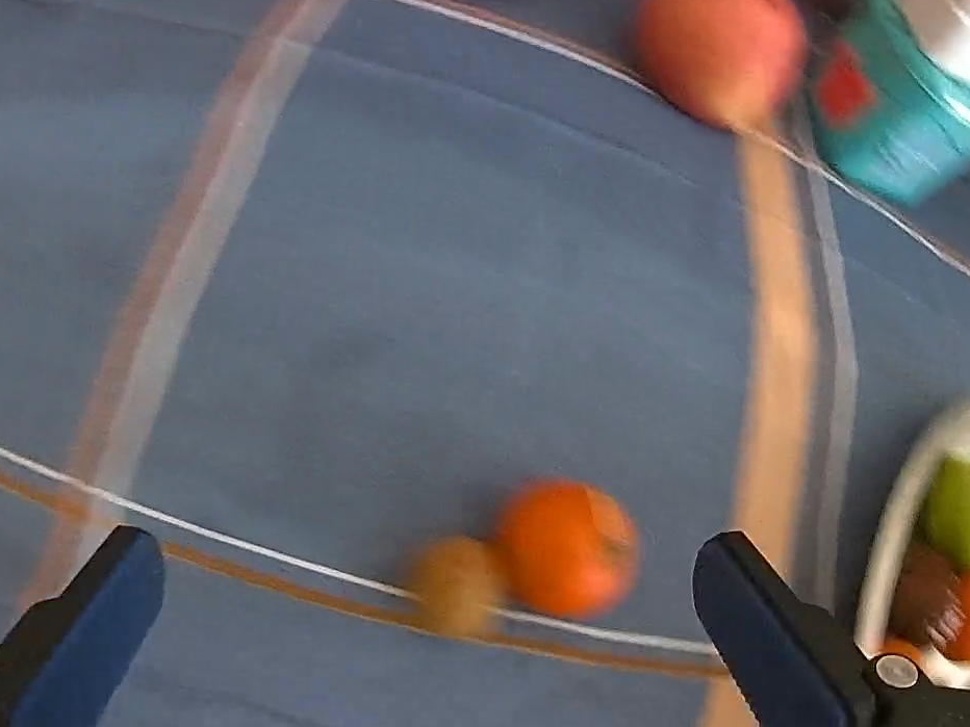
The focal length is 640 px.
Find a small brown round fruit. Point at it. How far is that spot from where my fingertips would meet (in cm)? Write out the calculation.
Where the fingertips would meet: at (421, 509), depth ≈ 13.1 cm
Small brown round fruit: at (455, 586), depth ≈ 14.4 cm
Ahead = object depth - fingertip depth = 14.4 - 13.1 = 1.3 cm
Right of the fingertips ≈ 0.8 cm
Down from the fingertips ≈ 2.3 cm
Distance = √(ahead² + right² + down²) = √(1.3² + 0.8² + 2.3²) = 2.8 cm
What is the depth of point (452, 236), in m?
0.20
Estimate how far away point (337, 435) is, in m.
0.17
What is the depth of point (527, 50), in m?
0.24
